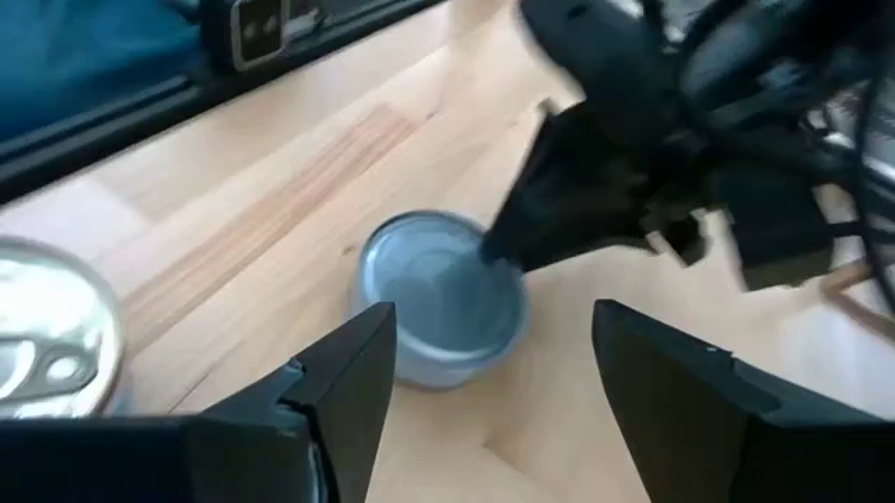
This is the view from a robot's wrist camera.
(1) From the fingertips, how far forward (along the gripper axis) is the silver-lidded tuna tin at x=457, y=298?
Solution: 0.11 metres
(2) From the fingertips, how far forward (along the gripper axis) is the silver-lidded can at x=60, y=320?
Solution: 0.03 metres
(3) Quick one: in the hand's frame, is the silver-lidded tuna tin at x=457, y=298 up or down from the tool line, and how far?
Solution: 0.05 metres down
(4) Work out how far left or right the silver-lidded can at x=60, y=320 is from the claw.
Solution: 0.14 metres left
